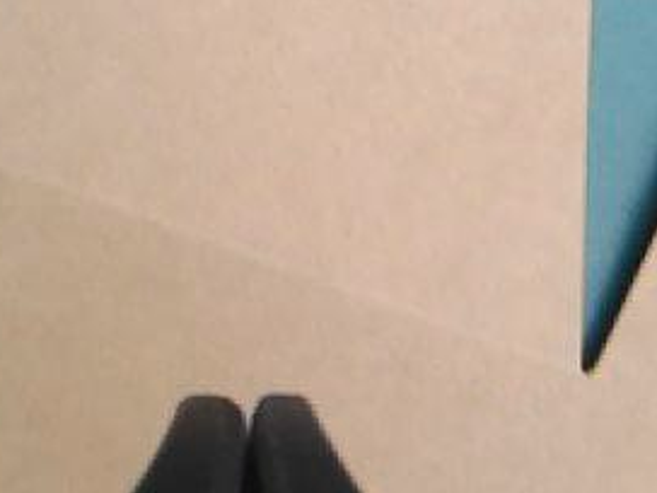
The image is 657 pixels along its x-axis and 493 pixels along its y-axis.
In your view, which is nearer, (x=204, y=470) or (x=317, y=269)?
(x=204, y=470)

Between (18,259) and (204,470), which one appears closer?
(204,470)

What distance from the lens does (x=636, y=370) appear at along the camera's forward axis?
29.3 centimetres

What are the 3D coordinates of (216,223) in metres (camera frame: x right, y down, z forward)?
(-0.026, -0.005, 0.276)

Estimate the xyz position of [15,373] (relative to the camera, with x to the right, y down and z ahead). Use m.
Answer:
(-0.071, 0.029, 0.269)

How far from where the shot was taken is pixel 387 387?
0.933 ft

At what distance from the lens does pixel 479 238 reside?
0.29m

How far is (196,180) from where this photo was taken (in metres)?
0.28

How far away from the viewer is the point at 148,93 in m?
0.27

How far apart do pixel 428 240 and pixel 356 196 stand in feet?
0.07

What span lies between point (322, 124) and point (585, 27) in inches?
2.68

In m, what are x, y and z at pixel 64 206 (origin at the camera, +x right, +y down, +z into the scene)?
(-0.061, -0.009, 0.269)

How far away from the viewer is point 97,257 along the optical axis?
0.889ft

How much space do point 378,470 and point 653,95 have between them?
0.11 m

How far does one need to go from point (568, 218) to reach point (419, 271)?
0.126 ft

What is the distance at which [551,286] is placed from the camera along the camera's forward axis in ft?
0.95

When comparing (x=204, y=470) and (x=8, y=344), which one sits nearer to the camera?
(x=204, y=470)

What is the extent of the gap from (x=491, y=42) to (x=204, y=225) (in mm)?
82

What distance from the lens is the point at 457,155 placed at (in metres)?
0.29

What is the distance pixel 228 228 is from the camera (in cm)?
27.6

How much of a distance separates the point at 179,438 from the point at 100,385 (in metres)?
0.17
